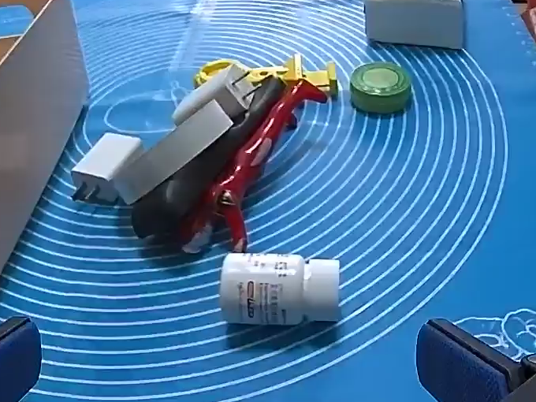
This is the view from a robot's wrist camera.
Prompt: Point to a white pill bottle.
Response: x=279, y=288

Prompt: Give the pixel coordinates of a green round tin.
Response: x=381, y=87

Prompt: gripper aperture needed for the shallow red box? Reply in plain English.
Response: The camera can't see the shallow red box from here.

